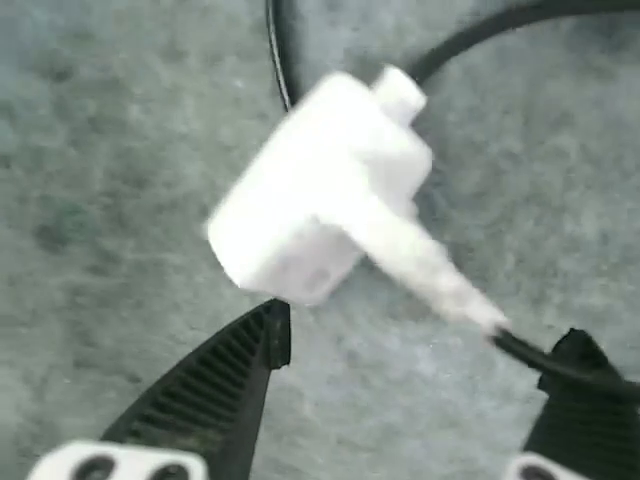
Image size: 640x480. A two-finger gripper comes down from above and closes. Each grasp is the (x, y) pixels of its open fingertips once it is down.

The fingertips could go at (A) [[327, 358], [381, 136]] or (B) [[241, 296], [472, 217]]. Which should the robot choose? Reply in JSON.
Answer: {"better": "B", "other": "finger_hits_object"}

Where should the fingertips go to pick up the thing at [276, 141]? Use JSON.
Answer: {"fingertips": [[192, 289], [495, 158]]}

